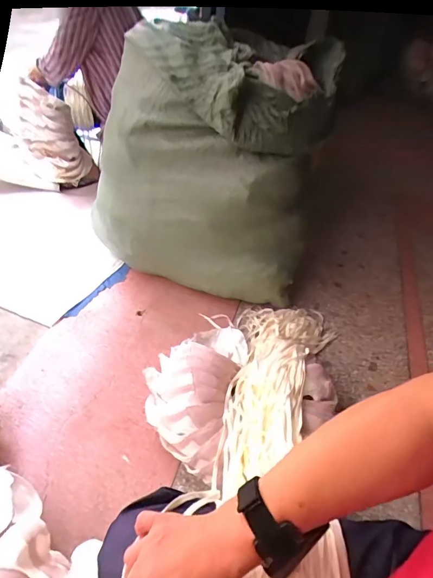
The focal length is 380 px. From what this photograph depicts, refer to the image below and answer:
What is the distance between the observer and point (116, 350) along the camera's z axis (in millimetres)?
1081

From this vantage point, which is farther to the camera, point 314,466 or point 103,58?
point 103,58

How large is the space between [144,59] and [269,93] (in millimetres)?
363

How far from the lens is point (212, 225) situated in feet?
3.462

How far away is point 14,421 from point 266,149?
0.931m

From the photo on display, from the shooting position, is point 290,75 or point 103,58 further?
point 103,58

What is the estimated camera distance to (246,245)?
3.530ft

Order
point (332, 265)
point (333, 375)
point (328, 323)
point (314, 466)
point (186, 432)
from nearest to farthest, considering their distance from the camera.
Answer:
point (314, 466) < point (186, 432) < point (333, 375) < point (328, 323) < point (332, 265)

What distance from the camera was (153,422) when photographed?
85.0 cm

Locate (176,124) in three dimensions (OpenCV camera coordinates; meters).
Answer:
(-0.109, -0.443, 1.015)

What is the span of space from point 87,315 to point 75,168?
2.349 ft

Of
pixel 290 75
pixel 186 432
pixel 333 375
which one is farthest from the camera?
pixel 333 375

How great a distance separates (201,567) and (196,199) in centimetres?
87.5

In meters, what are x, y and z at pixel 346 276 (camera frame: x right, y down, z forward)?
(0.486, -0.047, 1.405)

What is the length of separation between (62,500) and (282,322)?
0.718 meters

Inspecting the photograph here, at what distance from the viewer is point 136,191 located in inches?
41.91

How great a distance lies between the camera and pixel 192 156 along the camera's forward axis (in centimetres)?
101.4

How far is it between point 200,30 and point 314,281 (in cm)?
83.0

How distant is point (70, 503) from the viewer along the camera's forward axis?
0.784 metres

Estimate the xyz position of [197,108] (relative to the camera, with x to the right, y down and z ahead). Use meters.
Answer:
(-0.048, -0.459, 0.961)

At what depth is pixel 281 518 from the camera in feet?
0.965

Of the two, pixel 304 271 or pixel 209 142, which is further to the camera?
pixel 304 271

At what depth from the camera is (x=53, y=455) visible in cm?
85.8
